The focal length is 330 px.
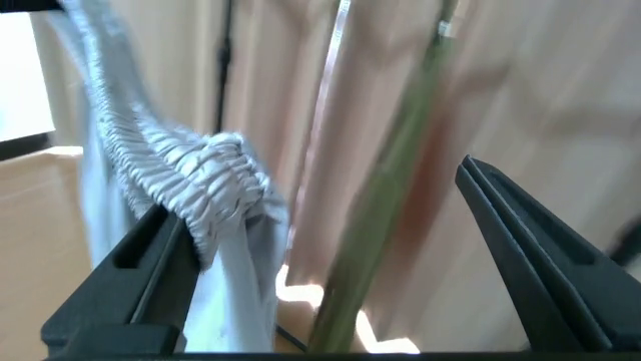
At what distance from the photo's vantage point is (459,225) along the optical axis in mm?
771

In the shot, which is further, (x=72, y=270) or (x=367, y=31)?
(x=72, y=270)

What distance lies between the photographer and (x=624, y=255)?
1.306 feet

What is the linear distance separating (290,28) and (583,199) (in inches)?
27.25

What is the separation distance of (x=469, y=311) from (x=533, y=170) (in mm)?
425

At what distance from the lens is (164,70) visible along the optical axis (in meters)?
0.911

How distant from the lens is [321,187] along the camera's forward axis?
89.0 centimetres

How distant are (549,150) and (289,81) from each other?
0.566 metres

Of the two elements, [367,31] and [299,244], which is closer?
[367,31]

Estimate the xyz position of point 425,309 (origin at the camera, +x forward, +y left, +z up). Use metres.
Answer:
(0.941, -0.308, -0.371)

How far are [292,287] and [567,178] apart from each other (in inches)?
32.13

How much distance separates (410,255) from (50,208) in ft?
4.210

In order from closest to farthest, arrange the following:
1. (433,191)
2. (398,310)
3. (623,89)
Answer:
(623,89), (433,191), (398,310)

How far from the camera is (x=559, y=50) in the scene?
545 mm

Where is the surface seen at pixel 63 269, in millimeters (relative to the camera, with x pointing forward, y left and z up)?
(997, 804, -272)

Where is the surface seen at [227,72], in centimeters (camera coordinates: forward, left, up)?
(86.5, 24.7, 29.5)

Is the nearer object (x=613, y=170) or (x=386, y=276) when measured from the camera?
(x=613, y=170)

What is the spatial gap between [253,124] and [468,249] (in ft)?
2.018

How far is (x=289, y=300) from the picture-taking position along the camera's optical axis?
1049 mm

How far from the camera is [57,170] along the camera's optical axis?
134.0 cm

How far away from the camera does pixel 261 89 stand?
29.93 inches

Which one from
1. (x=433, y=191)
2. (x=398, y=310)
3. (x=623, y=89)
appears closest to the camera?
(x=623, y=89)

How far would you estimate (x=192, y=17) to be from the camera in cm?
81.5
